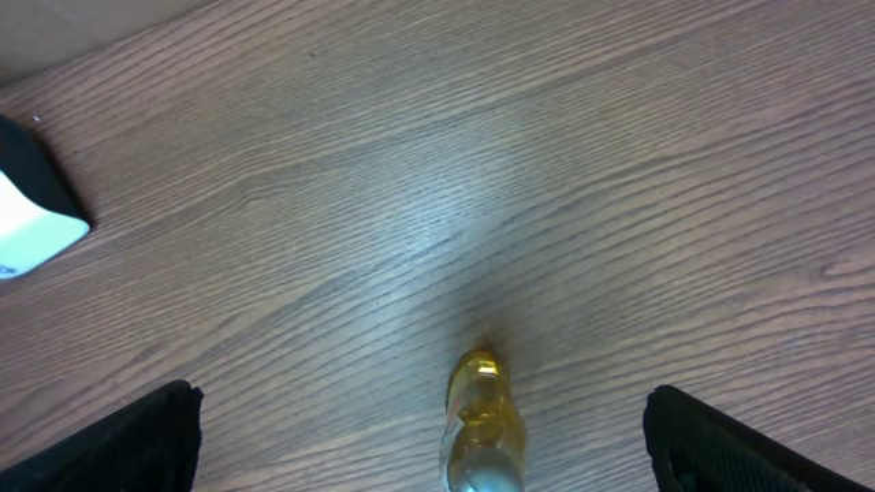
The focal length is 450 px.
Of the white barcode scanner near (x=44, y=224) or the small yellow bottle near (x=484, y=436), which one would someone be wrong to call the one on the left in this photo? the small yellow bottle
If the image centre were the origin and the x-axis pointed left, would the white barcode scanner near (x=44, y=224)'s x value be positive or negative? positive
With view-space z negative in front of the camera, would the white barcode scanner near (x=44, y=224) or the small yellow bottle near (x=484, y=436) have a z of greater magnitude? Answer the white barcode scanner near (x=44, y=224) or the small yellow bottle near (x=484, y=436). the white barcode scanner
